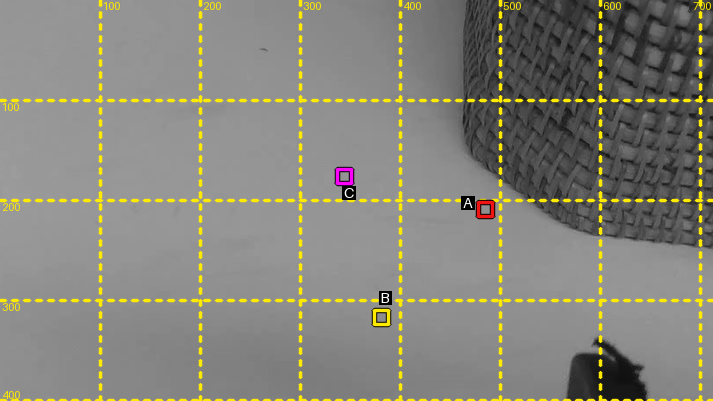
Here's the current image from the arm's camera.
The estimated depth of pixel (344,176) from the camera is 0.316 m.
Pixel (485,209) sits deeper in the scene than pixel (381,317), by 0.046 m.
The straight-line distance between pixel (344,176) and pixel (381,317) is 0.072 m.
